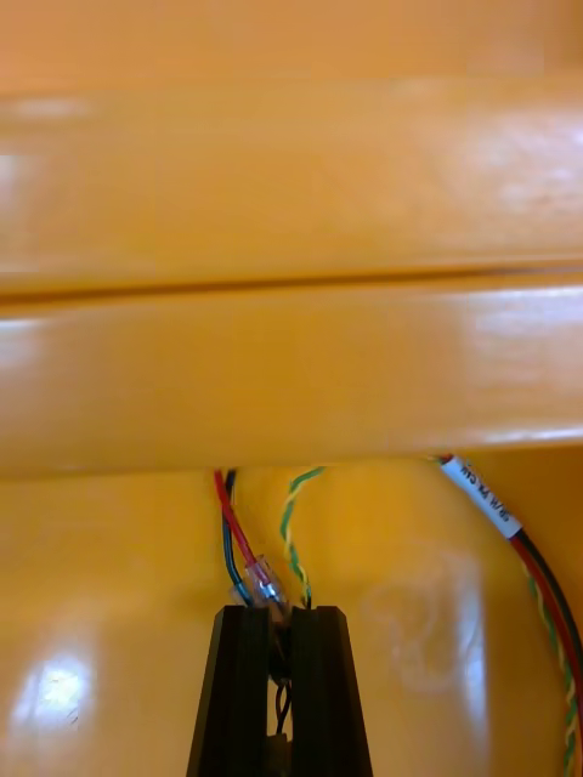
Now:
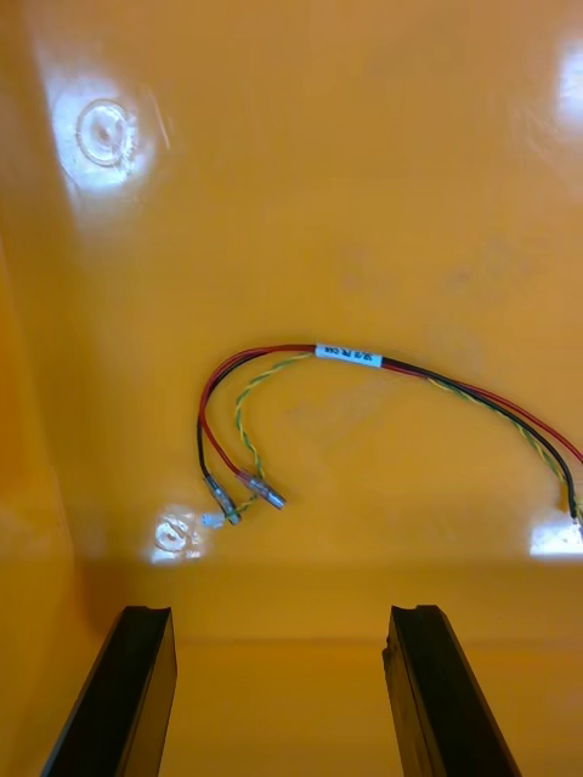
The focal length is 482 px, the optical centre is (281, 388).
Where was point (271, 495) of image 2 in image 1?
out of view
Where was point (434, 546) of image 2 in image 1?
out of view
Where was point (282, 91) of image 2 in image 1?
out of view
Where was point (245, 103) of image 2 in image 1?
out of view
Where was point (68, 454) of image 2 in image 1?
out of view
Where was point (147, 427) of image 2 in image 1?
out of view
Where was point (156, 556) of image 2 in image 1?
out of view
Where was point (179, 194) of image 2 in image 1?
out of view
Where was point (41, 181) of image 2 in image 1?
out of view
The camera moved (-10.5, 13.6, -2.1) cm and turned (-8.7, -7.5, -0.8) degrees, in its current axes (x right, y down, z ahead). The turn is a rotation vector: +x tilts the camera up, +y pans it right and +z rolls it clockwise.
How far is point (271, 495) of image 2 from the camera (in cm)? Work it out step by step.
Same point in image 1: out of view, so can't triangulate
Estimated depth ≈ 19.2 cm
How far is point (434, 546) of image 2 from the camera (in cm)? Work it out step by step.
Same point in image 1: out of view, so can't triangulate
Estimated depth ≈ 19.5 cm
